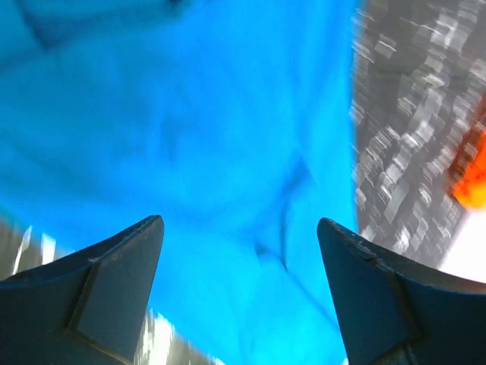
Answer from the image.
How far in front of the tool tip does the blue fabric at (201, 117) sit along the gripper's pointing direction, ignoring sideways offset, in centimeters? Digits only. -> 8.5
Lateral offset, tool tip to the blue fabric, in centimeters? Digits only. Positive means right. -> -2.8
